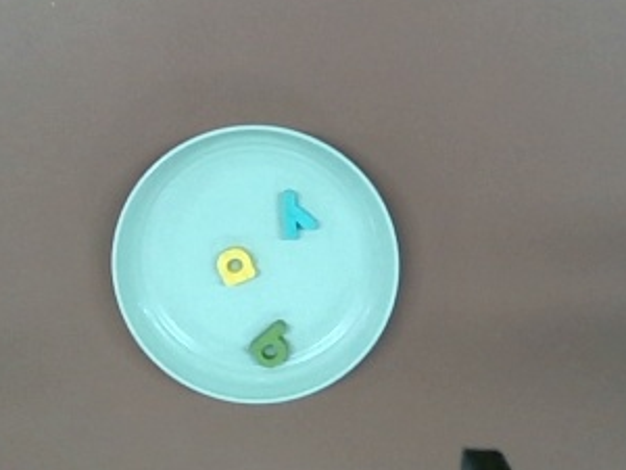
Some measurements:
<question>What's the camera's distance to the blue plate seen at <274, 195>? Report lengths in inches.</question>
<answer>approx. 22.4 inches</answer>
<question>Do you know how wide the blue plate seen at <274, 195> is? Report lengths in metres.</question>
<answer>approx. 0.197 metres</answer>
